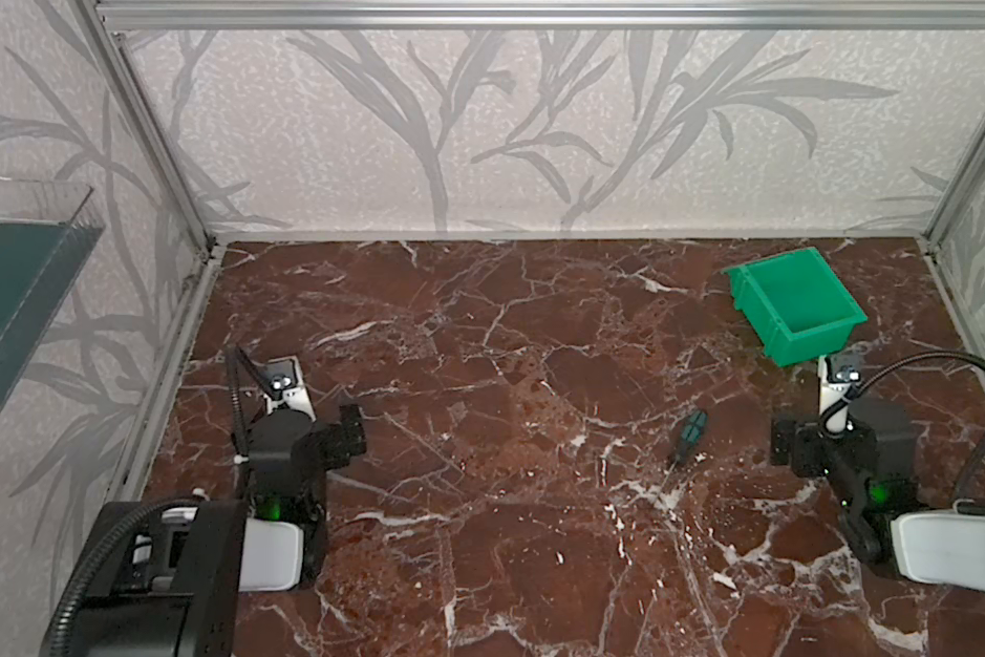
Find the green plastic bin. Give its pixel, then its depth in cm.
(794, 304), 105.2 cm
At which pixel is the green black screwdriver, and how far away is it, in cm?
(697, 427), 99.7 cm
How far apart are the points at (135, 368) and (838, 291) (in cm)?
99.5
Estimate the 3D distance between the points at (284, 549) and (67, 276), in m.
0.344
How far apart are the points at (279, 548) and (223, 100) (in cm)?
68.5
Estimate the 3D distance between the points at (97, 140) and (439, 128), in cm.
44.8
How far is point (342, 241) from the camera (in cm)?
124.6
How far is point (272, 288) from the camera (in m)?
1.176
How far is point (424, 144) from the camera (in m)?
1.148
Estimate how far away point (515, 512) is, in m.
0.943
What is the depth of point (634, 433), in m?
1.011
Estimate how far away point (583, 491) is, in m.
0.961
